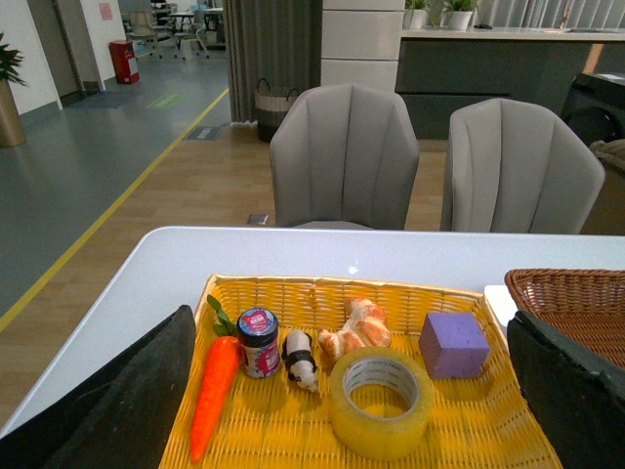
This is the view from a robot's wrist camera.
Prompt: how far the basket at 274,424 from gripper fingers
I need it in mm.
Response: 378 mm

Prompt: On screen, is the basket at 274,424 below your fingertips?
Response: yes

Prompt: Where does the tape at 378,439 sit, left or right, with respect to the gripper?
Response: right

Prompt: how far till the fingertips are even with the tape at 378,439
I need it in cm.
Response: 15 cm

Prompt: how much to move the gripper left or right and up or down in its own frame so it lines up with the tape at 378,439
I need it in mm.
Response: right: 55 mm, down: 285 mm

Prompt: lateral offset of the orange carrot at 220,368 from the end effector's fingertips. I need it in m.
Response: left: 0.11 m

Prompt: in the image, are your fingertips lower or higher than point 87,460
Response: higher

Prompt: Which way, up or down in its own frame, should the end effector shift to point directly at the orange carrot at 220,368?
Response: down

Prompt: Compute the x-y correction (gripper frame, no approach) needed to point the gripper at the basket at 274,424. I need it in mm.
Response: left: 50 mm, down: 321 mm

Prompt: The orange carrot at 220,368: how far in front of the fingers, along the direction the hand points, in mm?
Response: 234 mm

